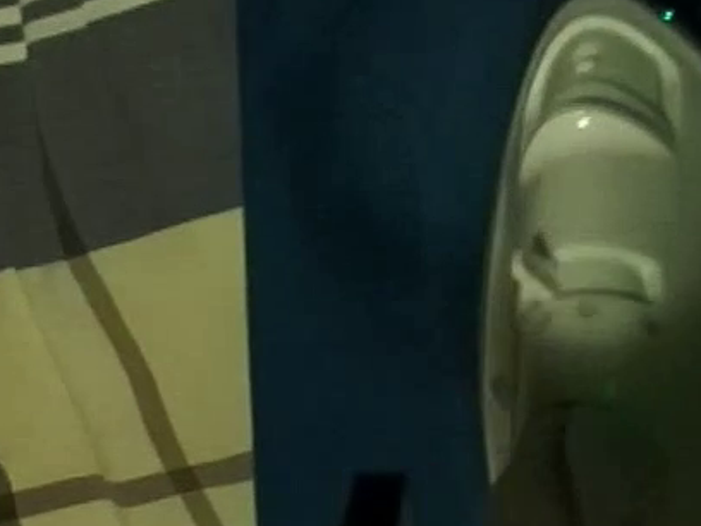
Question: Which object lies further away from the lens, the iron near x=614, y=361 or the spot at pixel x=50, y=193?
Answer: the spot at pixel x=50, y=193

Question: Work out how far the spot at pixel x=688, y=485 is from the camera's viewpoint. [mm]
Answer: Depth: 197mm.

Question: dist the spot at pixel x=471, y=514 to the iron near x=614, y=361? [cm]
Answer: 15.0cm

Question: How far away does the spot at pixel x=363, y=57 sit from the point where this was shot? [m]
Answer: Maybe 0.320m.

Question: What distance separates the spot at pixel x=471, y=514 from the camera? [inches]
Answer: Around 13.4in.

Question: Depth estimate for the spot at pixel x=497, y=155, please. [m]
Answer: The spot at pixel x=497, y=155 sits about 0.311m away.

